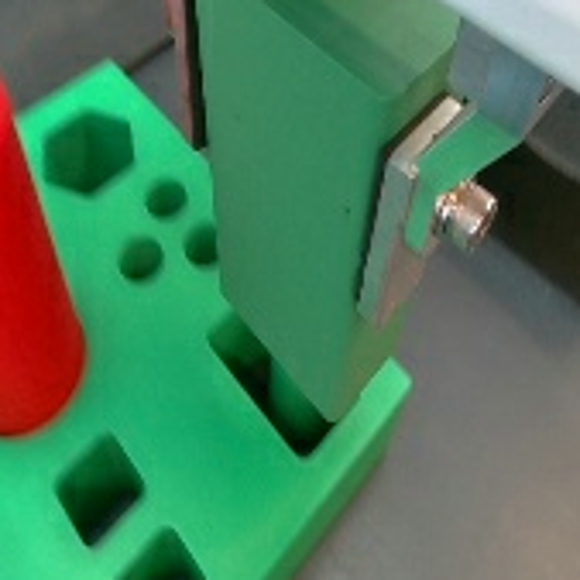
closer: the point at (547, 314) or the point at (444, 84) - the point at (444, 84)
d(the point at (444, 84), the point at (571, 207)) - 223 mm
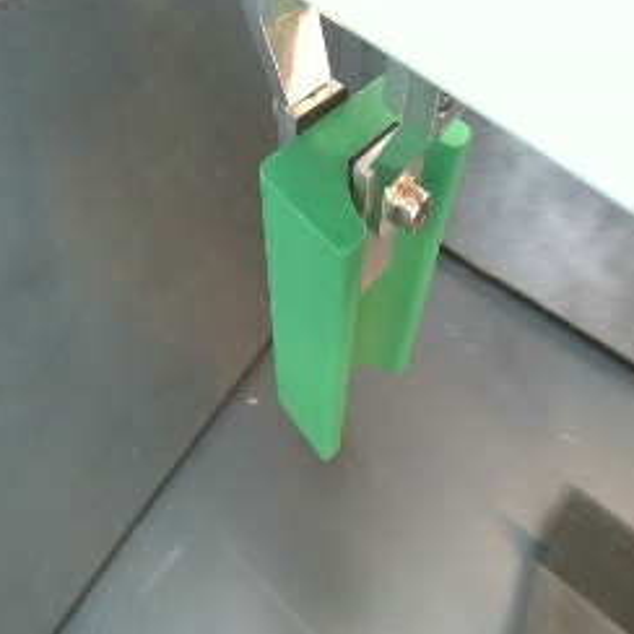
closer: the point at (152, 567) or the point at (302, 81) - the point at (302, 81)
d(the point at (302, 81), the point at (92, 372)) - 178 mm
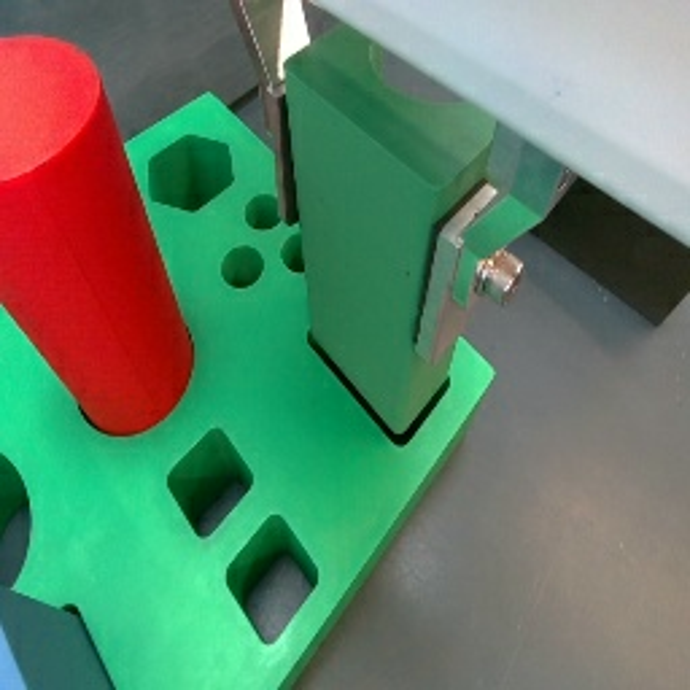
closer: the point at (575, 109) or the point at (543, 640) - the point at (575, 109)
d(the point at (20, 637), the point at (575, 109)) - 150 mm
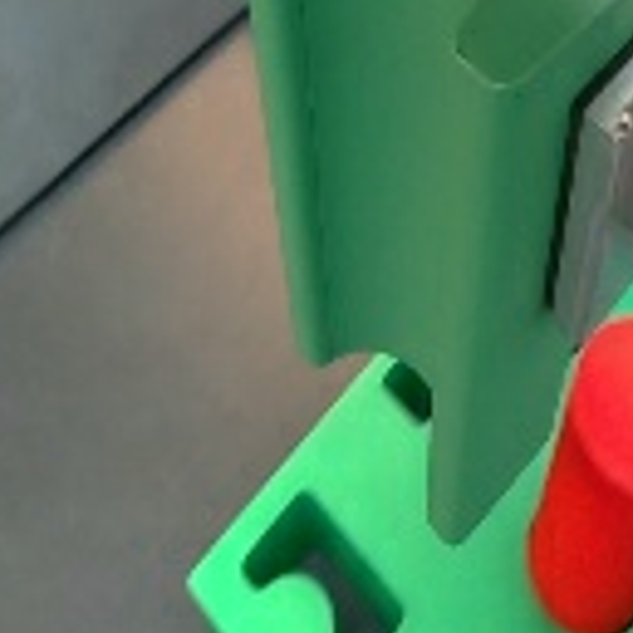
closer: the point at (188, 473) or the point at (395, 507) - the point at (395, 507)
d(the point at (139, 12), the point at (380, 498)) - 311 mm
